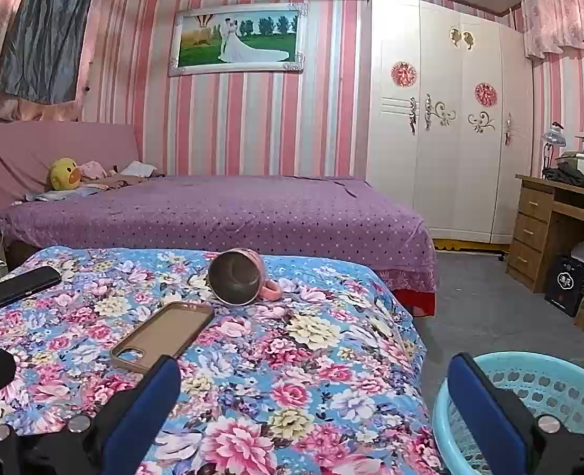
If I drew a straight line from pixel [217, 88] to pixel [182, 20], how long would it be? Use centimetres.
91
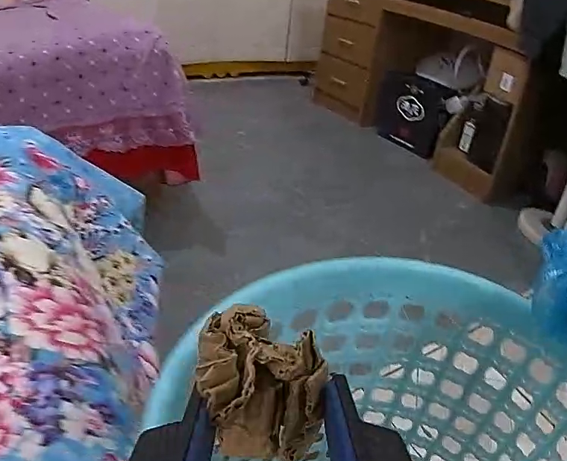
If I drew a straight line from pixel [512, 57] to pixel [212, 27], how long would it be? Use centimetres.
162
